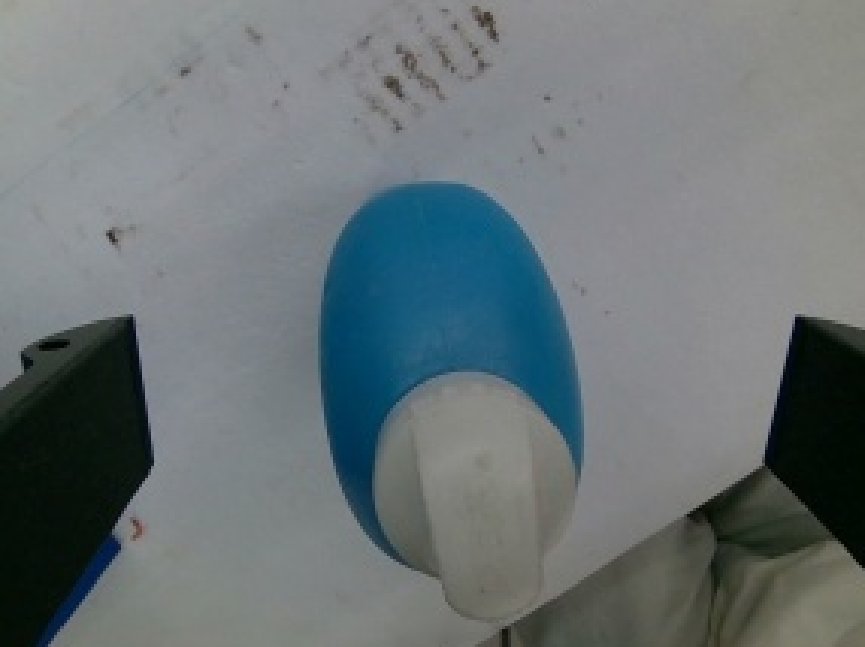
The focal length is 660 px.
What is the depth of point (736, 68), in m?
0.27
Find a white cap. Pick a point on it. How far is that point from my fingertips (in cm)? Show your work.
Where the fingertips would meet: pixel (458, 363), depth ≈ 11.2 cm
White cap: pixel (476, 473), depth ≈ 9.7 cm
Ahead = object depth - fingertip depth = 9.7 - 11.2 = -1.5 cm
Right of the fingertips ≈ 0.1 cm
Down from the fingertips ≈ 1.5 cm
Distance = √(ahead² + right² + down²) = √((-1.5)² + 0.1² + 1.5²) = 2.1 cm
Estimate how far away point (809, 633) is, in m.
0.41
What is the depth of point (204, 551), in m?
0.31
